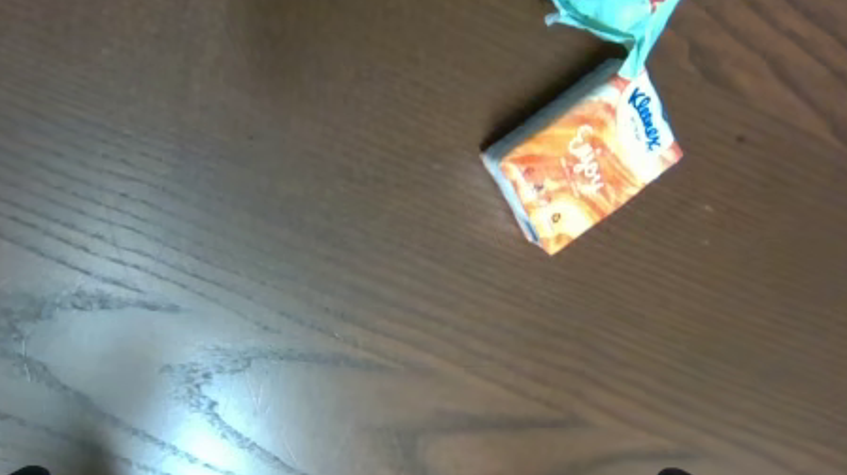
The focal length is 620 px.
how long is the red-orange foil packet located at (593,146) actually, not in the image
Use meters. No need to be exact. around 0.08 metres
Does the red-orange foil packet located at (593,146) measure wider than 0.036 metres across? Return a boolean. true
